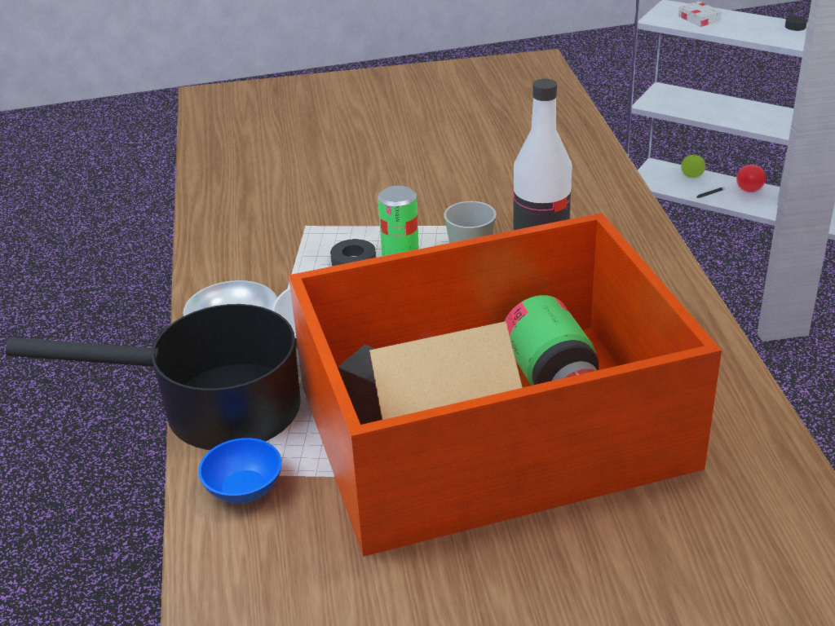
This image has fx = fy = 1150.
The box @ <444, 370> nearer to the lens than the can @ <398, 220>?
1: No
2: Yes

2

The spot at <475, 33> nearer to the lens than the bowl @ <240, 469>?
1: Yes
2: No

2

The spot at <744, 345> nearer to the lens than the spot at <490, 374>?
1: No
2: Yes

1

The pot @ <208, 363> nearer to the lens than the spot at <79, 54>?
1: Yes
2: No

1

